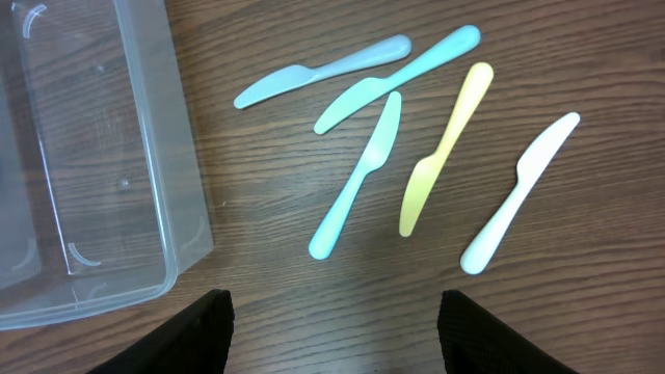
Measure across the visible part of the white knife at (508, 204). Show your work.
Real size ≈ 16.8 cm
Endpoints: (465, 271), (565, 116)
Size in pixels = √((565 - 465)² + (271 - 116)²) = 184 px
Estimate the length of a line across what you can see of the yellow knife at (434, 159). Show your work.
Real size ≈ 16.9 cm
Endpoints: (399, 227), (485, 63)
Size in pixels = √((485 - 399)² + (227 - 63)²) = 185 px
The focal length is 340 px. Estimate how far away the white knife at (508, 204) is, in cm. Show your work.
Depth = focal length × real size / size in pixels = 340 × 16.8 / 184 = 31.0 cm
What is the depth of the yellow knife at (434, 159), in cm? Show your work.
Depth = focal length × real size / size in pixels = 340 × 16.9 / 185 = 31.1 cm
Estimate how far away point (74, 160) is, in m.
0.345
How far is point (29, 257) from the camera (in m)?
0.352
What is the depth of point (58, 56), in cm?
34.3
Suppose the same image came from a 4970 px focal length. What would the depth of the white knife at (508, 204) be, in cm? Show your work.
Depth = focal length × real size / size in pixels = 4970 × 16.8 / 184 = 453.8 cm
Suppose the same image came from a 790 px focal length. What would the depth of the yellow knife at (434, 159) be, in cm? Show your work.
Depth = focal length × real size / size in pixels = 790 × 16.9 / 185 = 72.2 cm
